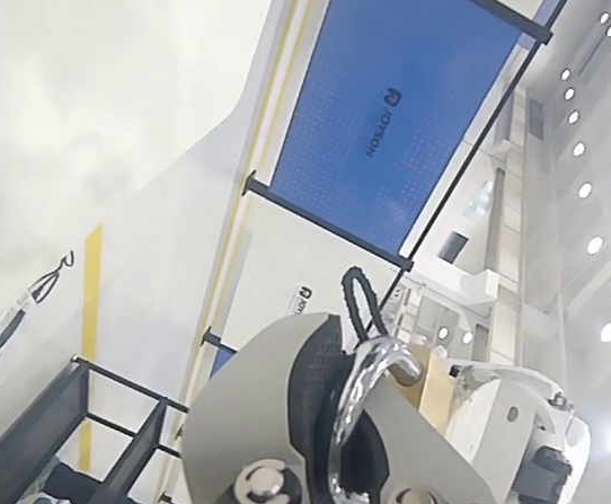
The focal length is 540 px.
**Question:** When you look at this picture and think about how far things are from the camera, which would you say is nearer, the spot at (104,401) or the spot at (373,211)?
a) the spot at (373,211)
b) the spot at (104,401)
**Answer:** b) the spot at (104,401)

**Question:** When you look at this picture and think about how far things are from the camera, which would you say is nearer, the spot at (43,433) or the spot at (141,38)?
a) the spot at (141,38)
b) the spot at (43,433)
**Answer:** a) the spot at (141,38)

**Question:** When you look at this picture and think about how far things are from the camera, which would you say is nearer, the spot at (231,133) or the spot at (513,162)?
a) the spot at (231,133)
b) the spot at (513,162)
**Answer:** a) the spot at (231,133)

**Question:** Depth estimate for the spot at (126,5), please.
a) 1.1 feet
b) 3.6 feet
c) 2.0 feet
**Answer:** a) 1.1 feet

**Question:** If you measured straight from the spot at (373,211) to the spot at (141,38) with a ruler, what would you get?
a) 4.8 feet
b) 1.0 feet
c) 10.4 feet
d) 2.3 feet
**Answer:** c) 10.4 feet

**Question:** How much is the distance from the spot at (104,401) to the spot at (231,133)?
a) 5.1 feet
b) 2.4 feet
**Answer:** a) 5.1 feet

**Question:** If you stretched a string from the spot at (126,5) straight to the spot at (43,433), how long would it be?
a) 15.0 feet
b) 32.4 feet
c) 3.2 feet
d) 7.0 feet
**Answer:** d) 7.0 feet

